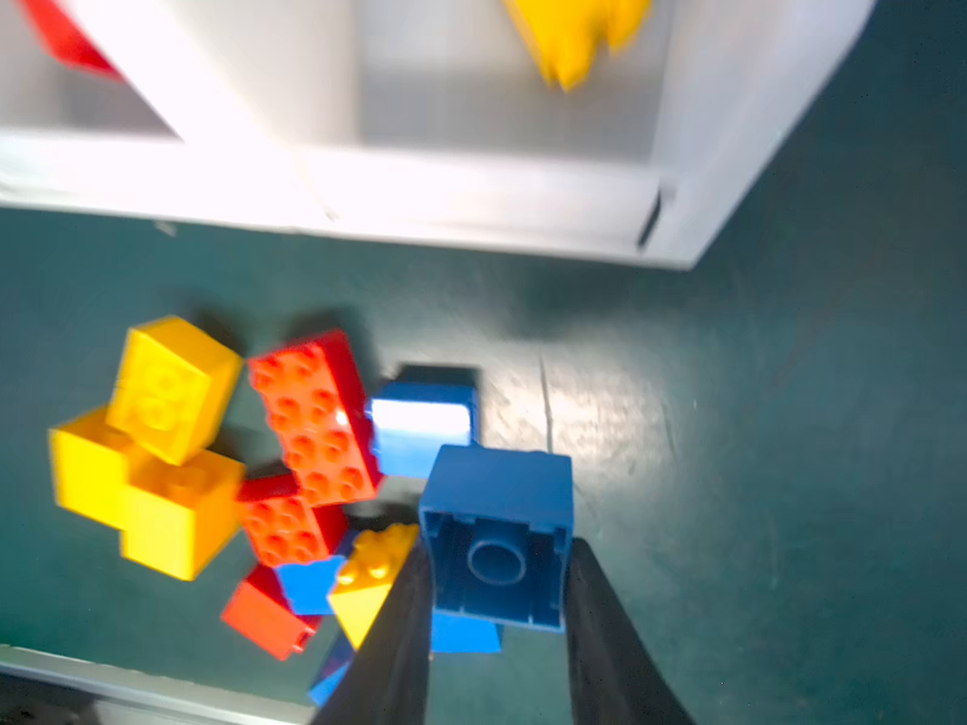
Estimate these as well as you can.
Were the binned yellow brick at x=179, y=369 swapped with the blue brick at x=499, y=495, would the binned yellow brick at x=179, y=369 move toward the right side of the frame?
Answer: Yes.
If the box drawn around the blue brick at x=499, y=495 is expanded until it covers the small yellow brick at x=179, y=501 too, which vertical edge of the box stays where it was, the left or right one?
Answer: Right.
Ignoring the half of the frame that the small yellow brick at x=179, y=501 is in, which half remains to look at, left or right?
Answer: Right.
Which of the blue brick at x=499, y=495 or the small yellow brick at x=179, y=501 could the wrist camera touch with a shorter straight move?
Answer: The blue brick.
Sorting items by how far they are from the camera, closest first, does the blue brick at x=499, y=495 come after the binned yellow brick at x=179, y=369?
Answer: No.
